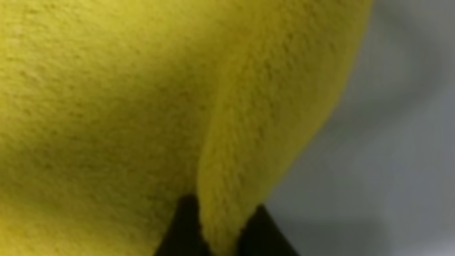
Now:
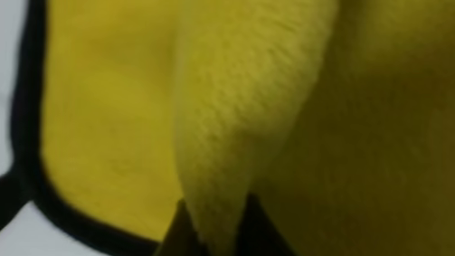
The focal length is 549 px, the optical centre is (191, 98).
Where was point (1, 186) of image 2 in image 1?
out of view
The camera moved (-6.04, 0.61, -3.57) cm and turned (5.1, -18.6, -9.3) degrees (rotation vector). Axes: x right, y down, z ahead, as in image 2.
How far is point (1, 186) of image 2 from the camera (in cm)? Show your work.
In image 1: out of view, so can't triangulate
Depth by eye ≈ 23.0 cm
